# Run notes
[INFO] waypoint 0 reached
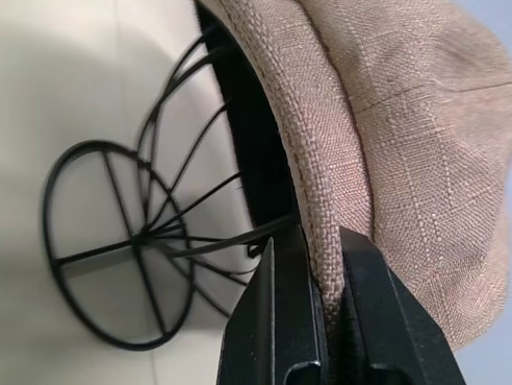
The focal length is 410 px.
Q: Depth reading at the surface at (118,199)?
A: Maybe 10.1 in.
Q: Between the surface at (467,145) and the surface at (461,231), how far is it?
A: My estimate is 0.9 in.
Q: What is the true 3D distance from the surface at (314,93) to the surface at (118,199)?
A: My estimate is 7.4 in.
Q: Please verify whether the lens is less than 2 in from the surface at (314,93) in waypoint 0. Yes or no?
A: no
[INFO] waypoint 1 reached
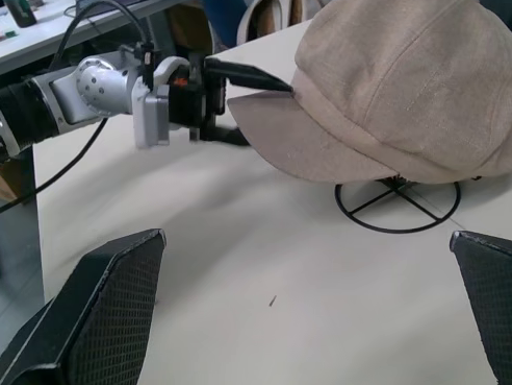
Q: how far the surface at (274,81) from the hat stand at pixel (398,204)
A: Looks like 6.6 in.
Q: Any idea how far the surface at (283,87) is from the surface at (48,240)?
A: I'd say 12.2 in.
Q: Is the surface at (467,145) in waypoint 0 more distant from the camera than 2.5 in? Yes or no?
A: yes
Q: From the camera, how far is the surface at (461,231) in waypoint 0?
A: Depth: 4.1 in.
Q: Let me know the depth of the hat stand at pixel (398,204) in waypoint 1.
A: That's 15.7 in.
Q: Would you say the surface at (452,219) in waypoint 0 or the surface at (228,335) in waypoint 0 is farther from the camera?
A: The farther one is the surface at (452,219) in waypoint 0.
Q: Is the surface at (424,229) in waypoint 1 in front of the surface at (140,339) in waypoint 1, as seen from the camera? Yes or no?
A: no
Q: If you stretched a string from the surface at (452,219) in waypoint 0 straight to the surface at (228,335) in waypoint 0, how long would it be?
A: I'd say 2.7 in.
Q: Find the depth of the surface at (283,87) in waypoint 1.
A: Maybe 15.0 in.
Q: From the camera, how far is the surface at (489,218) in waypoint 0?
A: 4.2 in or so.
